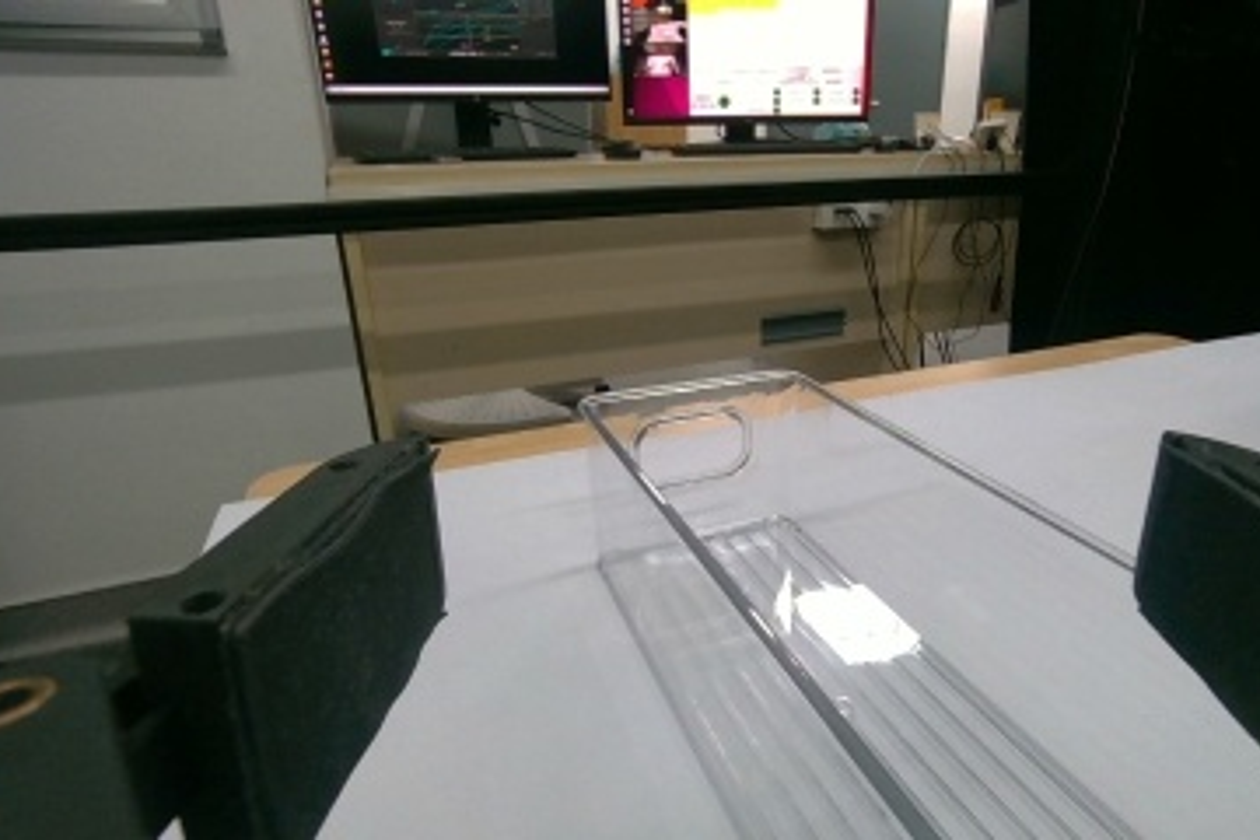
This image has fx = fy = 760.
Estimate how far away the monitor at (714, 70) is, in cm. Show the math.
Physical span ≈ 63.1 cm
Opposite edges: (621, 70), (869, 70)
Span in the image = 869 - 621 = 248 px
Depth = focal length · physical span / span in the image = 760 · 63.1 / 248 = 193.4 cm
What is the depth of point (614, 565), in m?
0.310
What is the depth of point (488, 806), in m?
0.210
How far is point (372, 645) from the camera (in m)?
0.075
